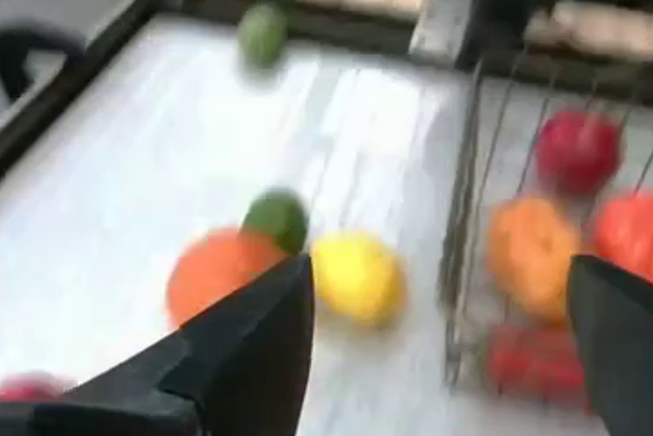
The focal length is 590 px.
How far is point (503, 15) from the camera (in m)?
0.563
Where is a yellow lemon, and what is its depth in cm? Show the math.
Position in the image: (359, 279)
Endpoints: (358, 234), (358, 321)
Size in pixels = 321 - 234 = 87 px
Physical size ~ 5.5 cm
Distance = focal length * physical size / size in pixels = 590 * 5.5 / 87 = 37.3 cm
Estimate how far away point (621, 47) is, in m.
0.636
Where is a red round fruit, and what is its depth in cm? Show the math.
Position in the image: (581, 140)
Endpoints: (538, 146), (618, 159)
Size in pixels = sqrt((618 - 538)**2 + (159 - 146)**2) = 81 px
Physical size ~ 6.2 cm
Distance = focal length * physical size / size in pixels = 590 * 6.2 / 81 = 45.2 cm
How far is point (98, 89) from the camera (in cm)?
53.4
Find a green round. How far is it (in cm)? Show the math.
Position in the image: (275, 219)
Endpoints: (254, 203), (306, 232)
Size in pixels = sqrt((306 - 254)**2 + (232 - 203)**2) = 60 px
Physical size ~ 4.1 cm
Distance = focal length * physical size / size in pixels = 590 * 4.1 / 60 = 40.3 cm
